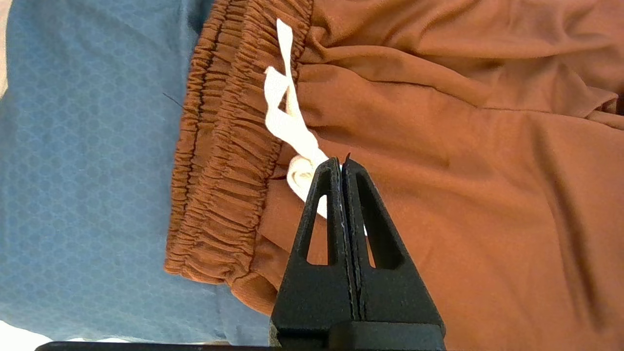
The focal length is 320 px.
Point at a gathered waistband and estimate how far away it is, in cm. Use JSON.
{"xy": [224, 146], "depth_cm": 17.9}
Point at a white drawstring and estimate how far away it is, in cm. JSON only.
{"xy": [287, 117], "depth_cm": 16.0}
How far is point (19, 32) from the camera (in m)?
0.181
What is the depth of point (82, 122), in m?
0.180
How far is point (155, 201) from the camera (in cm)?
18.1
